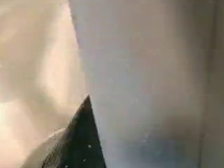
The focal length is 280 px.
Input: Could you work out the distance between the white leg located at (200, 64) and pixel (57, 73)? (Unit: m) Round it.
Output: 0.20 m
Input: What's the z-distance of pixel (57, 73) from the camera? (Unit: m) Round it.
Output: 0.24 m
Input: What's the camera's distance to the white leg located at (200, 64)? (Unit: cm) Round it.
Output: 5 cm
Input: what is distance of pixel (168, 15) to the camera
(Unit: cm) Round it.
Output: 4 cm
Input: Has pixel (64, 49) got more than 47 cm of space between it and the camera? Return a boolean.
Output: false
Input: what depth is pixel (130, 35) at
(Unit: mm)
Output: 49 mm
